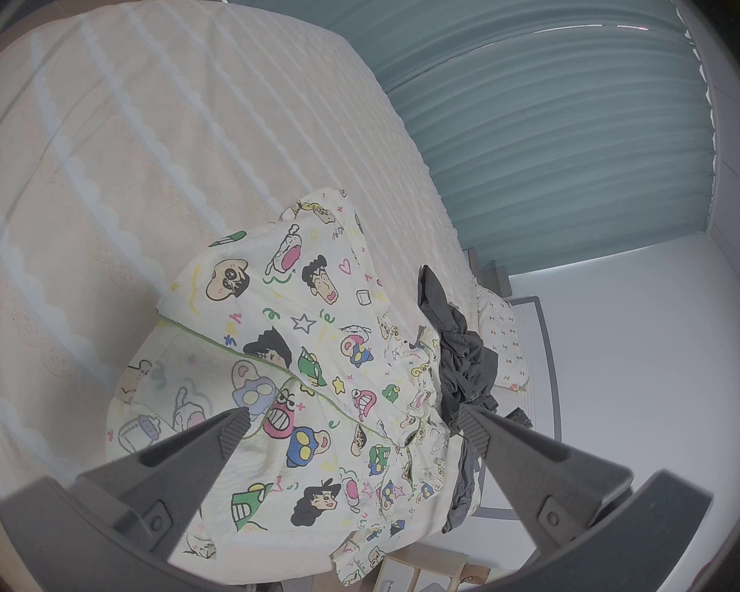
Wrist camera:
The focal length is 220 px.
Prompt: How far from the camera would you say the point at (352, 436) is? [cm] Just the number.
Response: 25.2

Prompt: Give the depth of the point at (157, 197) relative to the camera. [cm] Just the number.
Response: 12.8

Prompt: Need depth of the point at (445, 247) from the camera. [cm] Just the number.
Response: 93.3

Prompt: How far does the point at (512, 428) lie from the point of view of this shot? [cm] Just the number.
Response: 6.4

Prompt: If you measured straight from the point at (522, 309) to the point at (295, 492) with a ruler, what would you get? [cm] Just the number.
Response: 183.5

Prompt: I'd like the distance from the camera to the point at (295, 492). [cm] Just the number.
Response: 16.7

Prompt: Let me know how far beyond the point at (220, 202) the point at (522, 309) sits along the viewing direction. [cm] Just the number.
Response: 134.5

